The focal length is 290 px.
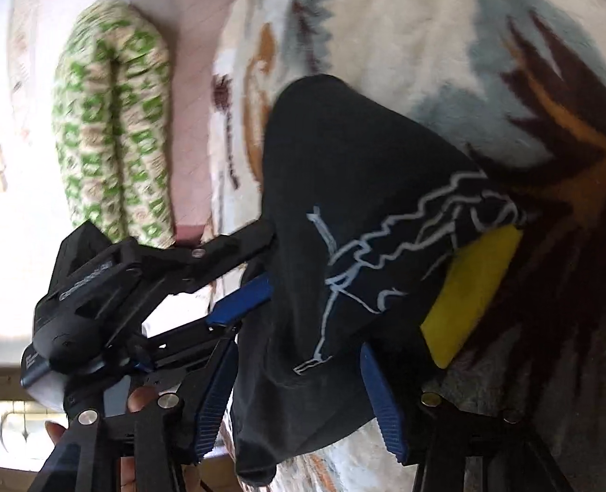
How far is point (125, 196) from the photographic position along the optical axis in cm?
45.0

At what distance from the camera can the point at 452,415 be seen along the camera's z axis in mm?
63

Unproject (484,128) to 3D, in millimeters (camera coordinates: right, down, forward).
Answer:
(52, -35, 67)

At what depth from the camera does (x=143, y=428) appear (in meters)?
0.059

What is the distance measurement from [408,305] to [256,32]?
0.982 ft

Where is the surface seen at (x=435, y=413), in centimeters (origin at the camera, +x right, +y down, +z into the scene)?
(3.8, 4.7, 6.6)

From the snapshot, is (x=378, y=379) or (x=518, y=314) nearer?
(x=518, y=314)

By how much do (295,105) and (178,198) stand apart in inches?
20.35

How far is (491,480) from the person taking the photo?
44 millimetres

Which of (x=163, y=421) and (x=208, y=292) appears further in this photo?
(x=208, y=292)

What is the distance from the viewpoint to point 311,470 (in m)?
0.203

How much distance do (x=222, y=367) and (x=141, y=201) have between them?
46.9cm

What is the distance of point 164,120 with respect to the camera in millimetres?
403

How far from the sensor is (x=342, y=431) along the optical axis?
145 mm

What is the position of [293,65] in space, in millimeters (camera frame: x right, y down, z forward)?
(-6, -127, 173)

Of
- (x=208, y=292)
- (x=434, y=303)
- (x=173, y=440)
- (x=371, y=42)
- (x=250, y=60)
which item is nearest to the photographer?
(x=173, y=440)

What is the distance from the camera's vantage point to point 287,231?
10.6cm

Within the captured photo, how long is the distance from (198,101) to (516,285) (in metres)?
0.499

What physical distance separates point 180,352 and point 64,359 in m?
0.083

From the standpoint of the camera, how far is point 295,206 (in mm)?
97

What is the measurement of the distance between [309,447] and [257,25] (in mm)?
399

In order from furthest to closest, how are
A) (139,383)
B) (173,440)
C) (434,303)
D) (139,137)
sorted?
(139,137) → (139,383) → (434,303) → (173,440)

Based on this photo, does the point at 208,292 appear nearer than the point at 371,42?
No
